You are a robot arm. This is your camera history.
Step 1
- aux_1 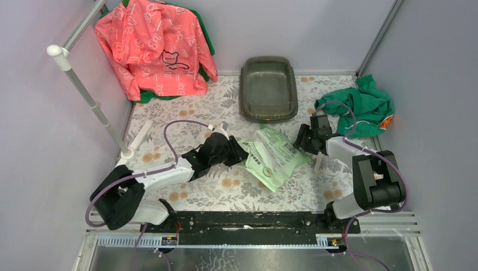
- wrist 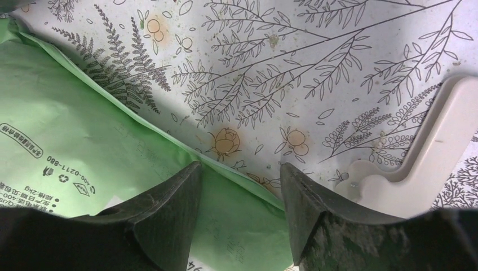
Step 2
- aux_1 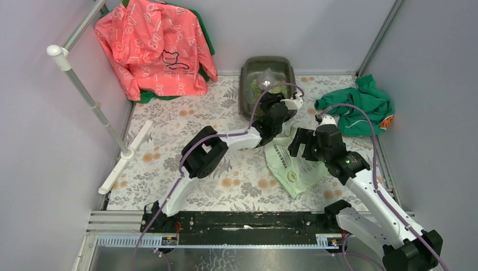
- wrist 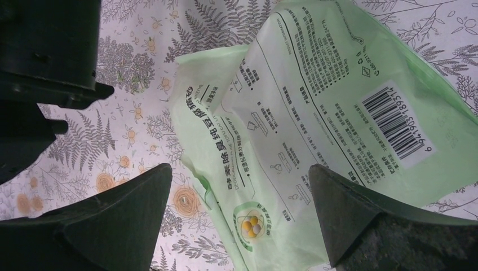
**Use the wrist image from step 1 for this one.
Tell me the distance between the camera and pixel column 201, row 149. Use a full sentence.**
From the look of it, pixel column 201, row 149 is 0.165 metres from the camera.

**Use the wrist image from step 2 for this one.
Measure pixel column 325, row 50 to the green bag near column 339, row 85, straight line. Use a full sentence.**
The distance from pixel column 325, row 50 to the green bag near column 339, row 85 is 0.035 metres.

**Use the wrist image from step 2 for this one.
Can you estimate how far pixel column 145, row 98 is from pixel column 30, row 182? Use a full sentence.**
The distance of pixel column 30, row 182 from pixel column 145, row 98 is about 0.302 metres.

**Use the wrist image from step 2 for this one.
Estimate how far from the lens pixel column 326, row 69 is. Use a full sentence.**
The distance from the camera to pixel column 326, row 69 is 0.212 metres.

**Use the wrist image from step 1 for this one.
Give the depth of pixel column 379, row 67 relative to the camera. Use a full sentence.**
The camera is separated from pixel column 379, row 67 by 0.118 metres.

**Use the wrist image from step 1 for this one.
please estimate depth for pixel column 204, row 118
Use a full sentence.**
Measured from the camera, pixel column 204, row 118 is 0.156 metres away.

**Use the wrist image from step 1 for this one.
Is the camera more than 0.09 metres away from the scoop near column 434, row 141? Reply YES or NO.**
YES

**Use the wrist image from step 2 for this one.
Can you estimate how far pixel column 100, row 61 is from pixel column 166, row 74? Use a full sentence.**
Pixel column 166, row 74 and pixel column 100, row 61 sit about 0.123 metres from each other.

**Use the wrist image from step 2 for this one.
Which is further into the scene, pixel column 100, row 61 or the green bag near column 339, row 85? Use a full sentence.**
Of pixel column 100, row 61 and the green bag near column 339, row 85, the one farther from the camera is pixel column 100, row 61.

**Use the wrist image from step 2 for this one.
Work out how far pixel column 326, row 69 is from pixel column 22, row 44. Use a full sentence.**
A straight line from pixel column 326, row 69 to pixel column 22, row 44 would be 0.201 metres long.

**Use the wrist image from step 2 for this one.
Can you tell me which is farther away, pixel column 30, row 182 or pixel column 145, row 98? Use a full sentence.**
Between pixel column 30, row 182 and pixel column 145, row 98, the object deeper in the scene is pixel column 30, row 182.

